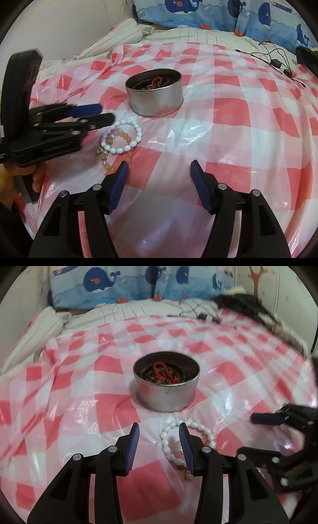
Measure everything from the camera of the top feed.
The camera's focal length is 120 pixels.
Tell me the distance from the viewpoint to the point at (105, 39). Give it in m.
0.510 meters or so.
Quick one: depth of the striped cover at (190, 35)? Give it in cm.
I'd estimate 54.3 centimeters.
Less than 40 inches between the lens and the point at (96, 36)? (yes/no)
Yes.
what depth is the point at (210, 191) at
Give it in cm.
It's 7.5 centimeters away.
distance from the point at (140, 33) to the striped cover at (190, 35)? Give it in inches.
~13.1 inches
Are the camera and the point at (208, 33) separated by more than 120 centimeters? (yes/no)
No.
